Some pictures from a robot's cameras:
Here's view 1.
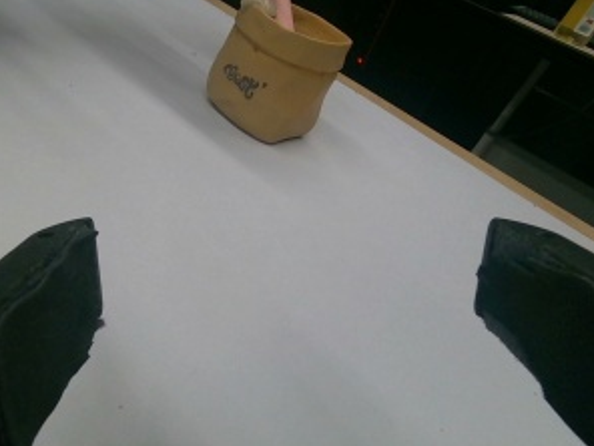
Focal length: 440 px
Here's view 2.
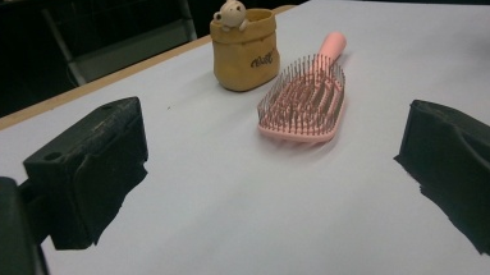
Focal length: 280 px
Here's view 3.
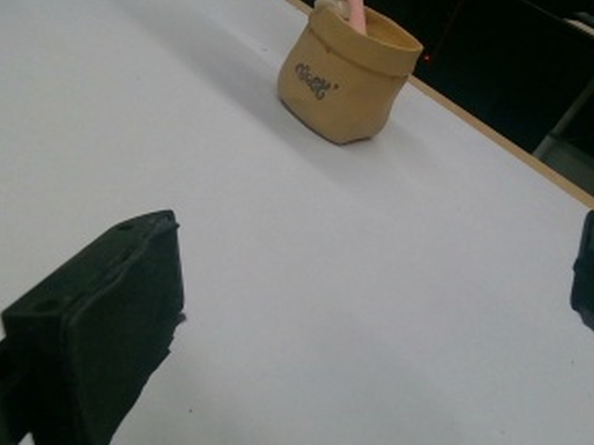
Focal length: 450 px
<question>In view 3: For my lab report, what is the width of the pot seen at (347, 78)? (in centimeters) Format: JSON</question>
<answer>{"answer_cm": 7.8}</answer>
